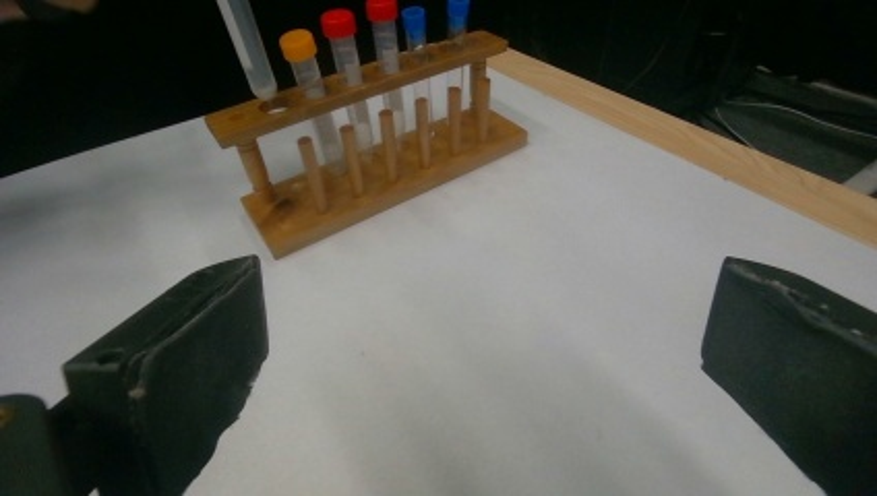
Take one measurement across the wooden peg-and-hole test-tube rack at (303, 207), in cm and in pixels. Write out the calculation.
Real size ≈ 20.6 cm
Opposite edges: (251, 183), (488, 79)
Apparent size = sqrt((488 - 251)^2 + (183 - 79)^2) = 259 px
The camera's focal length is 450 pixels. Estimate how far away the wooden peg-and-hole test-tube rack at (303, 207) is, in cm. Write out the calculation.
Depth = focal length * real size / apparent size = 450 * 20.6 / 259 = 35.8 cm
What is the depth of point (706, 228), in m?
0.32
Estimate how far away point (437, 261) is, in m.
0.31
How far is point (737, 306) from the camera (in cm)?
7.9
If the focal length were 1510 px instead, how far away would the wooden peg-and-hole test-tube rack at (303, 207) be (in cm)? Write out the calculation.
Depth = focal length * real size / apparent size = 1510 * 20.6 / 259 = 120.1 cm
